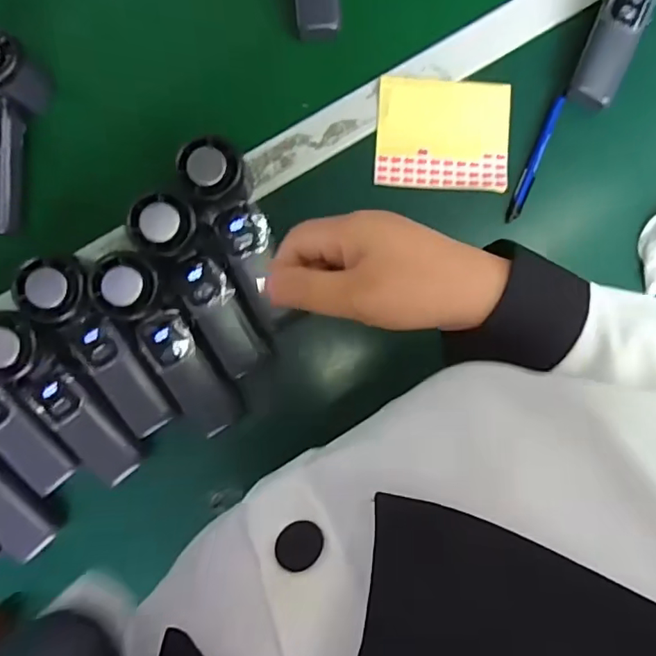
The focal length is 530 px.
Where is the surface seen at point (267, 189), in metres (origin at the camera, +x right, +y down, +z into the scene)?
(-0.052, -0.126, 0.478)

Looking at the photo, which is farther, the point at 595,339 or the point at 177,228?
the point at 177,228

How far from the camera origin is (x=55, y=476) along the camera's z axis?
0.472m

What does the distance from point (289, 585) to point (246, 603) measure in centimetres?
1.6

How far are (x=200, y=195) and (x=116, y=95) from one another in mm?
234

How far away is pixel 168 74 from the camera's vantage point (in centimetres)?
61.7

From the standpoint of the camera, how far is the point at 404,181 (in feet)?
1.548

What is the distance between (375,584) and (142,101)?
0.580m

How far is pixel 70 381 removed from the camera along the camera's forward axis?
0.458 meters

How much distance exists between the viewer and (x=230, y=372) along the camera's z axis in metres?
0.459

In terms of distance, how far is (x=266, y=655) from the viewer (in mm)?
181

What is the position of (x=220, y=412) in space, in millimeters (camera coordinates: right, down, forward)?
(-89, 71, 467)

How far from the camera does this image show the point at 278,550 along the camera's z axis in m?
0.210

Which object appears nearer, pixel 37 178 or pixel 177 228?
pixel 177 228

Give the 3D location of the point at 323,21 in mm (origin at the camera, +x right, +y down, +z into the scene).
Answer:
(-3, -279, 466)

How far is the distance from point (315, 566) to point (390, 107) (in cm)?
40.1

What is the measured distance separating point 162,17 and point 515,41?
1.323 feet

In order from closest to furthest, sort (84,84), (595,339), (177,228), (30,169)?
(595,339) < (177,228) < (30,169) < (84,84)

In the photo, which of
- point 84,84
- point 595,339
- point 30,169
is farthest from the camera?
point 84,84

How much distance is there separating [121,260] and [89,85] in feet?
0.798

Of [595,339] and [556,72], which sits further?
[556,72]

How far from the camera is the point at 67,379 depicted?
1.502 ft

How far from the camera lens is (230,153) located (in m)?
0.427
